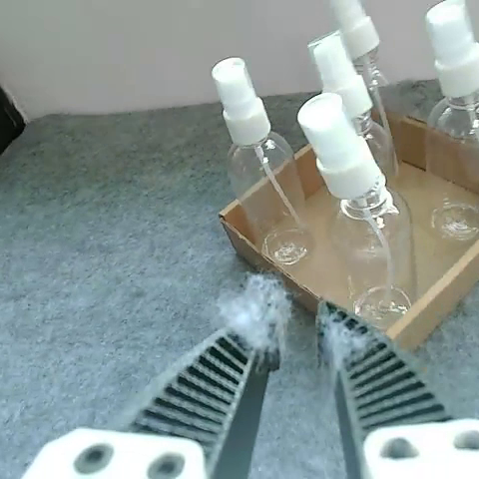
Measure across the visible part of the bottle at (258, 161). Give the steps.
Physical span ≈ 4.1 cm
Endpoints: (229, 169), (292, 152)
Span in the image = sqrt((292 - 229)^2 + (169 - 152)^2) = 65 px
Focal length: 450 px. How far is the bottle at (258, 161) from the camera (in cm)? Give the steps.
Distance = focal length * physical span / span in the image = 450 * 4.1 / 65 = 28.4 cm
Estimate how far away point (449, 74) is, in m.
0.221
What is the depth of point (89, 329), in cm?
32.5
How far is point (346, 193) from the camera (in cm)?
19.5
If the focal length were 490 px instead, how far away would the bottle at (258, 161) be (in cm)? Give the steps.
Distance = focal length * physical span / span in the image = 490 * 4.1 / 65 = 30.9 cm
